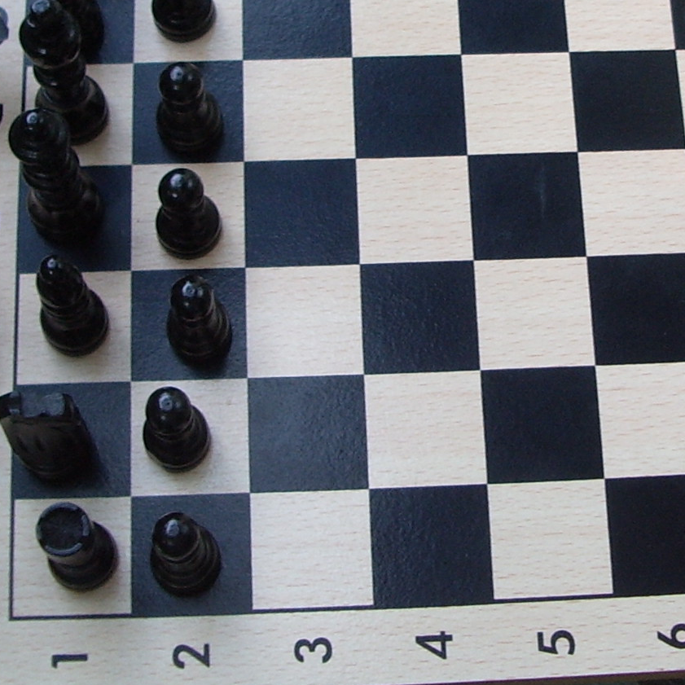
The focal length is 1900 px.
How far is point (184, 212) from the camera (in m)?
0.478
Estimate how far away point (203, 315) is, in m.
0.471
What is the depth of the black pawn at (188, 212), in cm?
48.7
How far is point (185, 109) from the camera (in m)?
0.489
